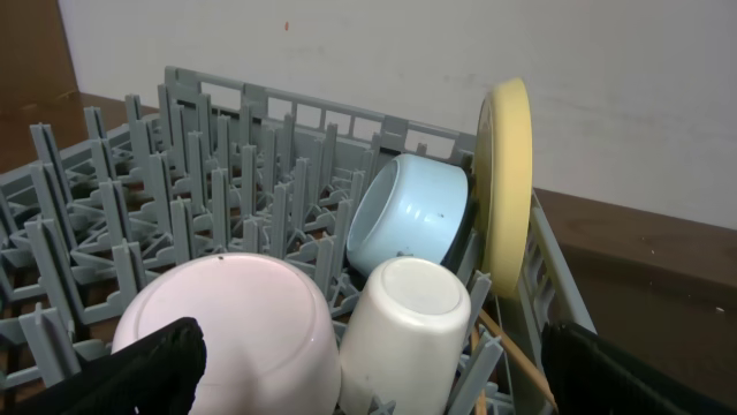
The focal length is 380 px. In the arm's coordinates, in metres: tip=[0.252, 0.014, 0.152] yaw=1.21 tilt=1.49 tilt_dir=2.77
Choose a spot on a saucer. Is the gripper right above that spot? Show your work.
Saucer: at (510, 190)
Where the gripper would land: below the image
Offset right in the image ≈ 0.094 m
Offset up in the image ≈ 0.148 m
Image right, in the arm's axes = (cos(yaw), sin(yaw)) = (cos(1.21), sin(1.21)) = (0.353, 0.936)
Image up, in the arm's axes = (-sin(yaw), cos(yaw)) = (-0.936, 0.353)
Move = offset right × image right + offset up × image up = 0.094 × (0.353, 0.936) + 0.148 × (-0.936, 0.353) = (-0.105, 0.140) m
Goal = tip + move = (0.252, 0.014) + (-0.105, 0.140) = (0.147, 0.154) m
Length of the move = √((-0.105)² + 0.140²) = 0.175 m
Lined up (within 0.02 m)? 0.175 ≥ 0.02, so no
